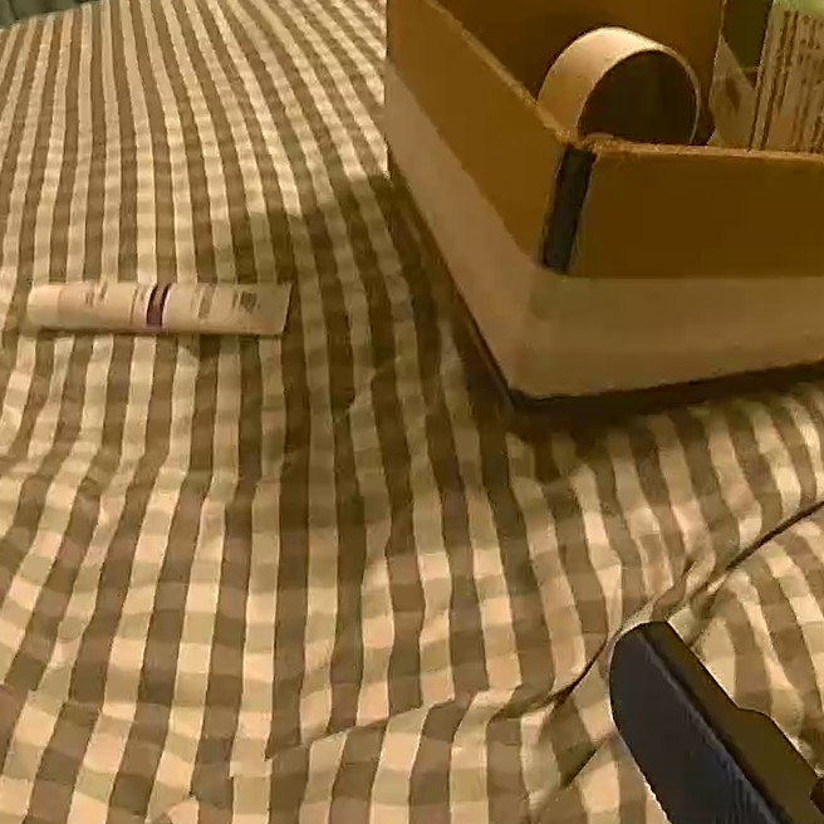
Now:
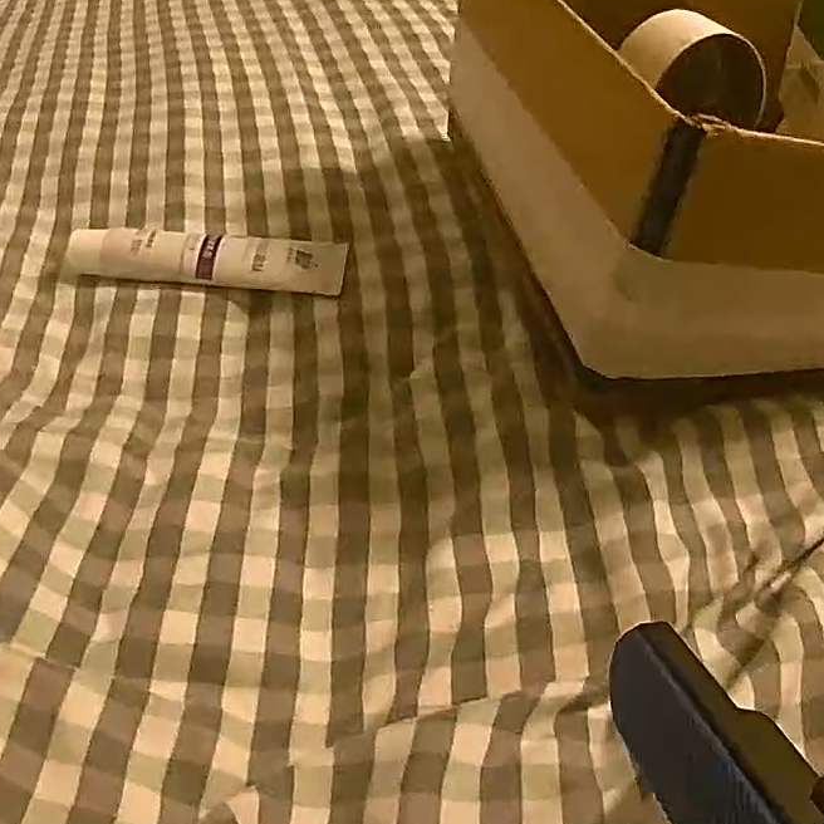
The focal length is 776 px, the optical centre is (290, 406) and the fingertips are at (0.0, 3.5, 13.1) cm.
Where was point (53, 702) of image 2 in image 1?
[9, 724]
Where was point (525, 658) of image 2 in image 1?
[458, 670]
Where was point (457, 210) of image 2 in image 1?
[397, 245]
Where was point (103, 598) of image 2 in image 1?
[59, 628]
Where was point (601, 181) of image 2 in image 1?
[510, 208]
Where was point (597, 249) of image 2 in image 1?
[511, 273]
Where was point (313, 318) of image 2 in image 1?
[259, 358]
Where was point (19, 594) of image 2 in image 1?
out of view
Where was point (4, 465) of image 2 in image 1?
out of view
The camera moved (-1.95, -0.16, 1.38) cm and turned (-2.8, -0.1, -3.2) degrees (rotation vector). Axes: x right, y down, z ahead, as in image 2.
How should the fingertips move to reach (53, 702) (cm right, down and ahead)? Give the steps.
Match in image 1: (9, 724)
Lens distortion: too large to triangulate
Estimated depth ≈ 16.0 cm
Right of the camera ≈ -5.3 cm
Down from the camera ≈ 6.7 cm
Offset = (right, down, depth) − fingertips = (-5.3, 6.7, 16.0) − (0.0, 3.5, 13.1) = (-5.3, 3.2, 2.9) cm
Would closing now pinch that exact spot? no
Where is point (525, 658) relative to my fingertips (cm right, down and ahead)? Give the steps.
Match in image 1: (458, 670)
Lens distortion: too large to triangulate
Estimated depth ≈ 18.9 cm
Right of the camera ≈ 6.2 cm
Down from the camera ≈ 6.6 cm
Offset = (right, down, depth) − fingertips = (6.2, 6.6, 18.9) − (0.0, 3.5, 13.1) = (6.2, 3.1, 5.8) cm
Would closing now pinch that exact spot? no
